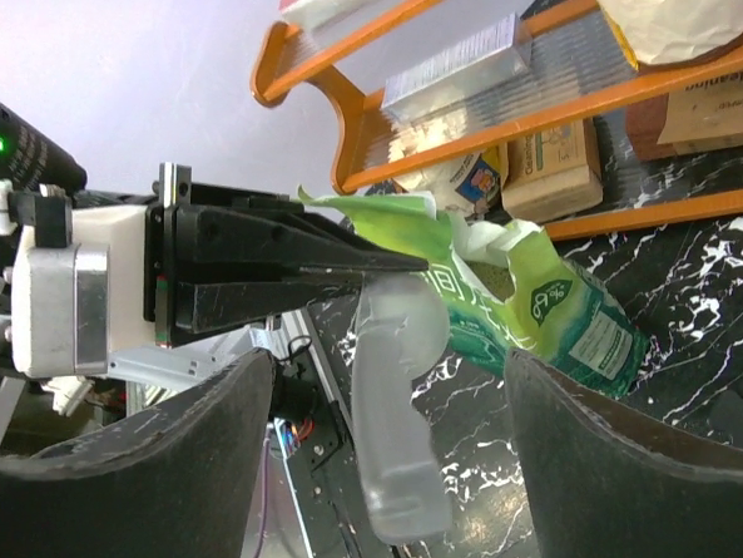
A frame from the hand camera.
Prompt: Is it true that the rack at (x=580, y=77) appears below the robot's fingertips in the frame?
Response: No.

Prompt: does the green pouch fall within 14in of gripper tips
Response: Yes.

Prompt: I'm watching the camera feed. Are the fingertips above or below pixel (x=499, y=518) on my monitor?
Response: Above.

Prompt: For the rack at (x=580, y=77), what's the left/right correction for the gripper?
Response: Right by 6.7in.

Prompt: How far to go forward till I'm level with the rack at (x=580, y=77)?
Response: 14.1in.

